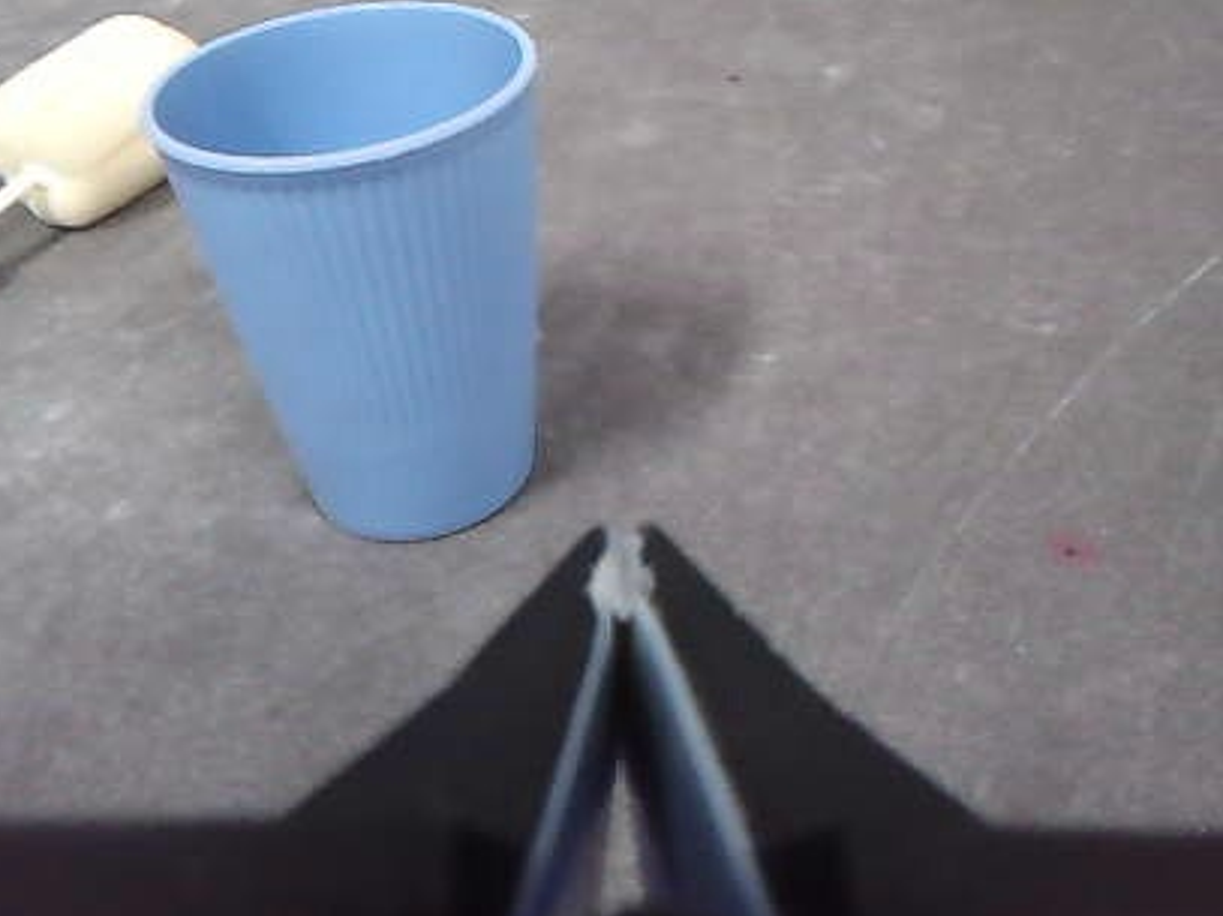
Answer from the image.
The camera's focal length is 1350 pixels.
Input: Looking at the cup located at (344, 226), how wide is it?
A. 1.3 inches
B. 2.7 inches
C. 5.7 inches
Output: B. 2.7 inches
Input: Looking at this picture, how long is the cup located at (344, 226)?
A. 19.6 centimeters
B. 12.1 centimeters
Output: B. 12.1 centimeters
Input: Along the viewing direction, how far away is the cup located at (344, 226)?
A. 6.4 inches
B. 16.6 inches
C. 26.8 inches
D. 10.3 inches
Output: D. 10.3 inches
